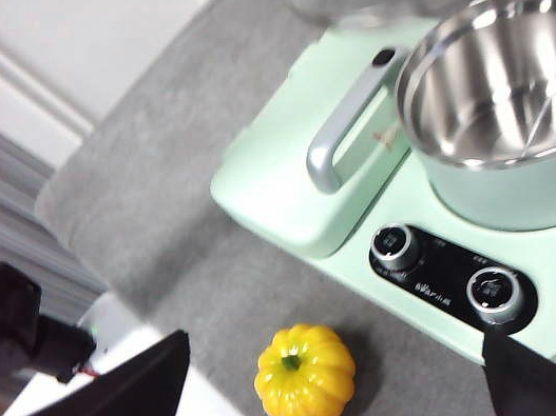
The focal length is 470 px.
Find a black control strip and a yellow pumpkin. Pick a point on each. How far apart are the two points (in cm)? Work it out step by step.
Black control strip: at (443, 269), depth: about 35.2 cm
Yellow pumpkin: at (304, 387), depth: about 36.3 cm
Gap across the image: about 13.8 cm
Depth gap = 36.3 - 35.2 = 1.1 cm
Distance = sqrt(gap across the image^2 + depth gap^2) = sqrt(13.8^2 + 1.1^2) = 13.8 cm
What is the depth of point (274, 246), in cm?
51.8
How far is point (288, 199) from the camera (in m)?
0.414
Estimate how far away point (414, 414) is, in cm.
36.8
